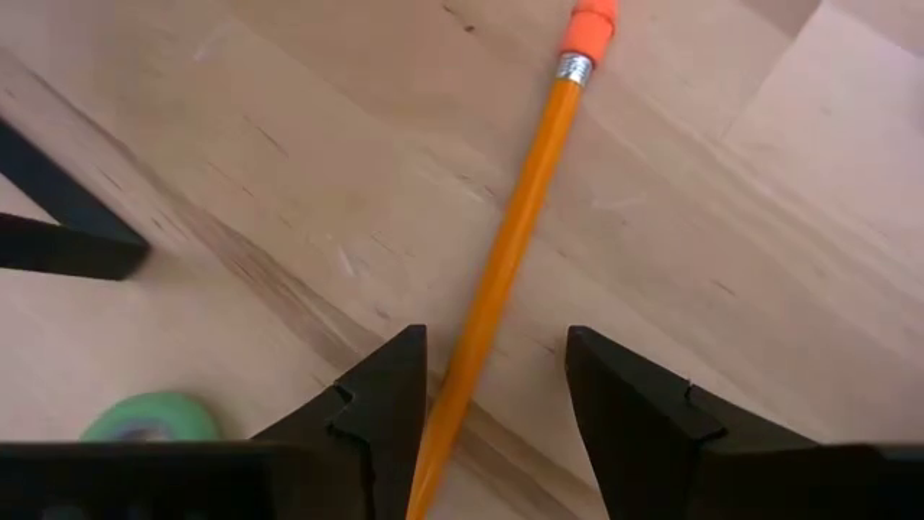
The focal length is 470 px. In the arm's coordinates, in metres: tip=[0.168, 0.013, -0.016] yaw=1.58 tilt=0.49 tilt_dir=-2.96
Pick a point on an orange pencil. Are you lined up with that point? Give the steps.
Orange pencil: pixel (592, 28)
Where the gripper would land: (503, 340)
Error right in the image ~ 0.024 m
Error up in the image ~ 0.080 m
Image right, in the arm's axes = (cos(yaw), sin(yaw)) = (cos(1.58), sin(1.58)) = (-0.009, 1.000)
Image up, in the arm's axes = (-sin(yaw), cos(yaw)) = (-1.000, -0.009)
Move = error right * image right + error up * image up = 0.024 * (-0.009, 1.000) + 0.080 * (-1.000, -0.009) = (-0.080, 0.023) m
Goal = tip + move = (0.168, 0.013) + (-0.080, 0.023) = (0.088, 0.036) m
Distance to move = sqrt((-0.080)**2 + 0.023**2) = 0.083 m
Lined up (within 0.02 m)? 0.083 >= 0.02, so no
